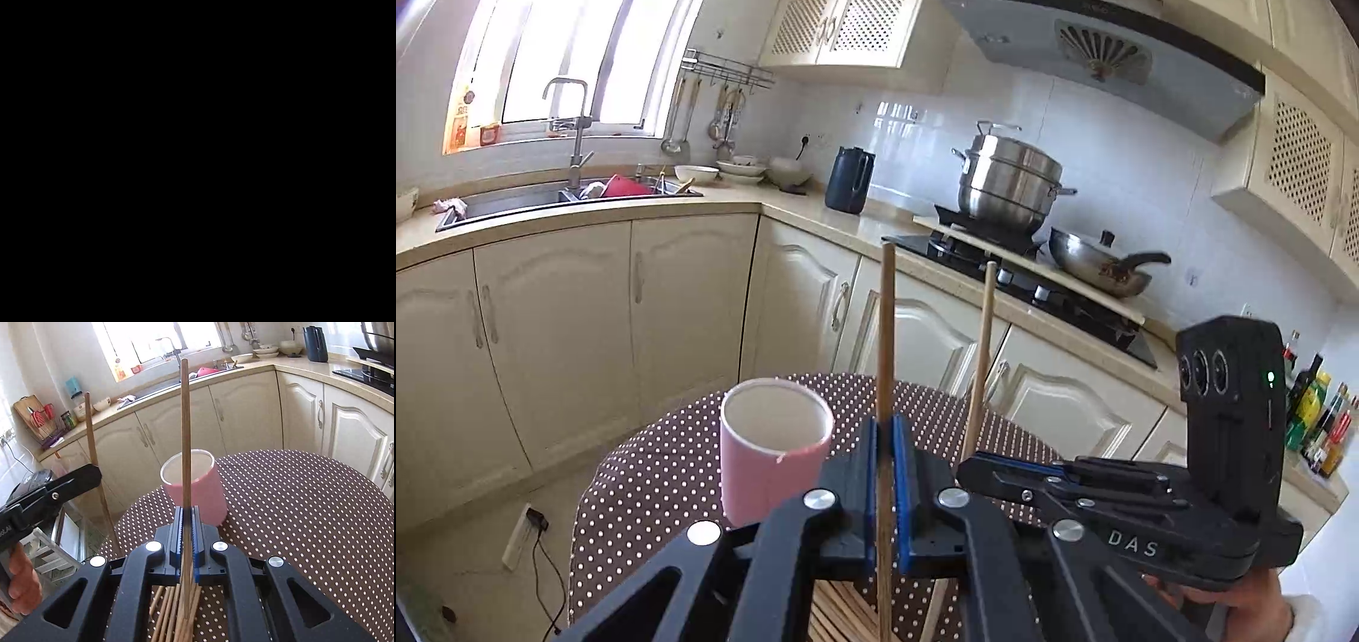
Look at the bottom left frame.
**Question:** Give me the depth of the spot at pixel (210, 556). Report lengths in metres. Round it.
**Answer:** 0.08 m

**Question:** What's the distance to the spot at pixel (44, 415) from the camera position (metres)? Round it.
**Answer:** 0.89 m

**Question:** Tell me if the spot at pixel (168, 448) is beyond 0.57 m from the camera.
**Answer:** yep

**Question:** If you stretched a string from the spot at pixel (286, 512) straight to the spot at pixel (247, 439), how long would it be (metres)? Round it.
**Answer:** 0.89 m

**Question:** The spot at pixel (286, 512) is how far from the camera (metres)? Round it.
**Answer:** 0.26 m

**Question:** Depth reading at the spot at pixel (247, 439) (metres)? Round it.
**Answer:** 1.08 m

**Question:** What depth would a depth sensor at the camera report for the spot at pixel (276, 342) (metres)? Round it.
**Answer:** 1.11 m

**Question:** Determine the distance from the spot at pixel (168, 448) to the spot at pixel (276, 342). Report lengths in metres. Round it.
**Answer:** 1.34 m

